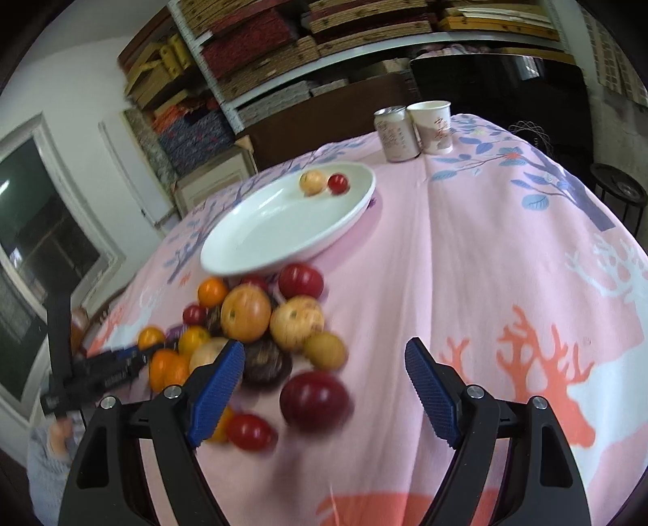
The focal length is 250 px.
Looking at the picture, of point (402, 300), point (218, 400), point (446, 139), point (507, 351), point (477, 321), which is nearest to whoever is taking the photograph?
point (218, 400)

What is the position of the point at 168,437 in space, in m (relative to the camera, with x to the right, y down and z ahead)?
(-0.043, 0.044, 0.047)

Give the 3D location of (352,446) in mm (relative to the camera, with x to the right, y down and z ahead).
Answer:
(15, 98, 118)

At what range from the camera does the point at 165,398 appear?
2.45 inches

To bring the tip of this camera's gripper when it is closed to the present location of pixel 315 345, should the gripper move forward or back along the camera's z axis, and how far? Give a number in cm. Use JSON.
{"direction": "forward", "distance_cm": 2.7}

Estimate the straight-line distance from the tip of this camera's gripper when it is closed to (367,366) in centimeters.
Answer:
4.3

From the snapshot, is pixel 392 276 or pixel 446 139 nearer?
pixel 392 276

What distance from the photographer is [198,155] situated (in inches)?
51.21

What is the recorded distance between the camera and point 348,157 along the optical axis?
0.473 metres

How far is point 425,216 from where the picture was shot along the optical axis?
241 mm

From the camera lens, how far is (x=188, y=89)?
3.692 feet

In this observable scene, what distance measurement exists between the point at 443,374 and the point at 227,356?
3.35 inches

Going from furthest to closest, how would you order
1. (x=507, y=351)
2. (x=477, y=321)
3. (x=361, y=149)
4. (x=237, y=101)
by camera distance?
(x=237, y=101), (x=361, y=149), (x=477, y=321), (x=507, y=351)

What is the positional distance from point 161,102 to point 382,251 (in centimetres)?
183.1

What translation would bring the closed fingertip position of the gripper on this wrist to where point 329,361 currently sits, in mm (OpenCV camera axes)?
(2, 19, 24)

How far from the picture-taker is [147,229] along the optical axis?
4.031 feet

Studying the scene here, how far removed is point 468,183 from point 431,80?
91.4 cm

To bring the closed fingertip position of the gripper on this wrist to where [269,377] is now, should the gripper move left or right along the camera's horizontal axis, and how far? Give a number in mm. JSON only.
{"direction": "left", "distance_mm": 42}

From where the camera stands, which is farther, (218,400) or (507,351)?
(507,351)

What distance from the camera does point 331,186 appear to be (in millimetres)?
338

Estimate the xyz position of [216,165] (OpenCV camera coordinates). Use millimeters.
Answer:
(-603, -612, 1193)

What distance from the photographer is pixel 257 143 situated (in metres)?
1.126

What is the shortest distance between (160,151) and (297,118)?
1.020 m

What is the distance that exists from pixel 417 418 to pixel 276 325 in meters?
0.114

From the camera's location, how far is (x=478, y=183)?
23.7 cm

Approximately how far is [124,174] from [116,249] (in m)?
0.461
